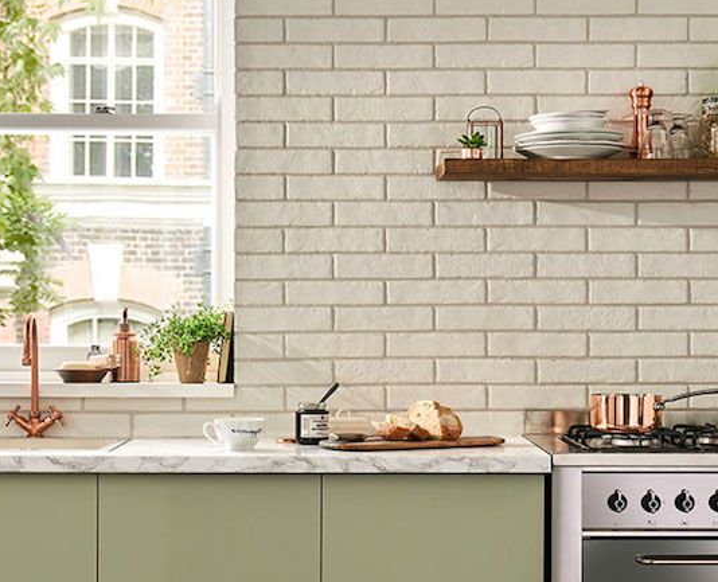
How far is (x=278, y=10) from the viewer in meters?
3.21

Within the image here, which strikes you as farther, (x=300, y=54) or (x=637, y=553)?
(x=300, y=54)

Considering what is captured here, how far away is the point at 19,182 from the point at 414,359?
130 centimetres

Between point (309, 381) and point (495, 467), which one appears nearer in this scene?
point (495, 467)

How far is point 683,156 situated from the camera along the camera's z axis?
308 centimetres

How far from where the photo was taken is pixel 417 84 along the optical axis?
320 centimetres

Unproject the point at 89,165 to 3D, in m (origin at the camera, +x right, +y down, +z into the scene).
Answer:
(-0.80, -0.37, 3.45)

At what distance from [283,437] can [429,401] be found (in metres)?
0.43

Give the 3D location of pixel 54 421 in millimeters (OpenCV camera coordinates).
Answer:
(-842, 360, 3213)

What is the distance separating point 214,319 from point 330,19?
2.97ft

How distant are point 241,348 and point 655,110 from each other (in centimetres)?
132

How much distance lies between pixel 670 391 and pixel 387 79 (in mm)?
1174

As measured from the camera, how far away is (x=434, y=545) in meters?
2.65

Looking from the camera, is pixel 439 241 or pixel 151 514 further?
pixel 439 241

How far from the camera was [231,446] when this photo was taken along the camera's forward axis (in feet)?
9.05

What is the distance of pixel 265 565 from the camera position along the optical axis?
2.66 metres

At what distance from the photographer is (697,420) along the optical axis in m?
3.17

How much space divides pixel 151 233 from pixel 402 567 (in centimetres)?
134

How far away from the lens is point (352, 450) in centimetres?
275

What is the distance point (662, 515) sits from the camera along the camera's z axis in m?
2.60

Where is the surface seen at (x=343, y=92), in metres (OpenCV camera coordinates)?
(-0.04, -0.56, 3.20)
